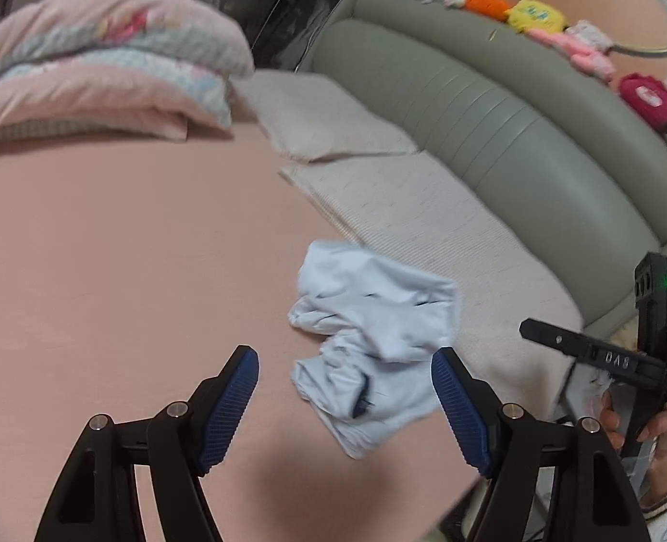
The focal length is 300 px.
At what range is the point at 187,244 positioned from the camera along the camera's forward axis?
389mm

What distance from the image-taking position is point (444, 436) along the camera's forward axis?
326 mm

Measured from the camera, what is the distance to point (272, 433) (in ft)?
0.892

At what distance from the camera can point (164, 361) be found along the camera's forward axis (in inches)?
10.83

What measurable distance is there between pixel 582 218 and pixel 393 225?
47.2 centimetres

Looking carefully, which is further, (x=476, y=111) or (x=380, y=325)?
(x=476, y=111)

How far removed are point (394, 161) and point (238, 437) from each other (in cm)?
66.0

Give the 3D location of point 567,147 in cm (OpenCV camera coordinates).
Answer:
(59.1, -31.4, 51.9)

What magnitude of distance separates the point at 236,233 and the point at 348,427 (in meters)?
0.323

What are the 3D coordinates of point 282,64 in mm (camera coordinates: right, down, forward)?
(-398, -1547, 1794)

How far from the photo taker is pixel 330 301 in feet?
1.042

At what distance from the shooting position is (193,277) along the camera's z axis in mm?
360

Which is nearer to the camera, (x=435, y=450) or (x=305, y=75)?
(x=435, y=450)

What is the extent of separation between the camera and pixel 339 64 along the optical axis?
3.328 ft

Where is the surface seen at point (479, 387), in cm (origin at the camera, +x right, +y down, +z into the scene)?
(4.9, 3.9, 8.5)

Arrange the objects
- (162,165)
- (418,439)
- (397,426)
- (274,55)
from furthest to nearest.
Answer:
(274,55), (162,165), (418,439), (397,426)

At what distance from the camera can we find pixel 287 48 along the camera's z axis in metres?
1.691

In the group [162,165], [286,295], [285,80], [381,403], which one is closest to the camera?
[381,403]

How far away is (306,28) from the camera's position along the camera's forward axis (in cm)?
160.4

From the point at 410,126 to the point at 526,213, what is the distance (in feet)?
1.475

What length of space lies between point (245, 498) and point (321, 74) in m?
1.423

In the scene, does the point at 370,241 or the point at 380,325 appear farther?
the point at 370,241

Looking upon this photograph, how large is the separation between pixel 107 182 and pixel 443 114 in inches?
33.60
